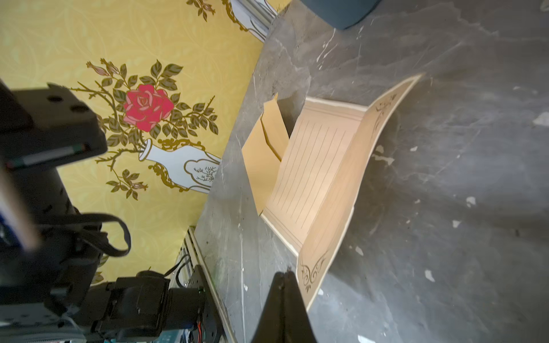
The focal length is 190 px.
jaw alignment to the lined beige sheet at pixel [328, 120] (metres; positive means left and down):
(-0.06, -0.03)
left or right the envelope:
left
